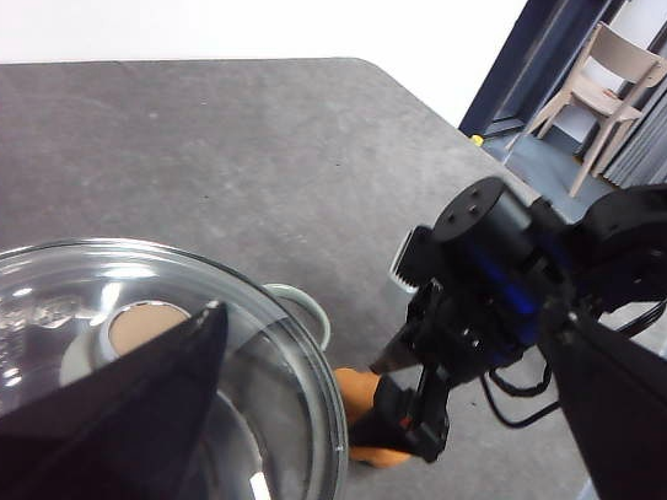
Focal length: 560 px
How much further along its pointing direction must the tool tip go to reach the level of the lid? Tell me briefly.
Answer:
Roughly 7.2 inches.
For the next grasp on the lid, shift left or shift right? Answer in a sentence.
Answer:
That's left.
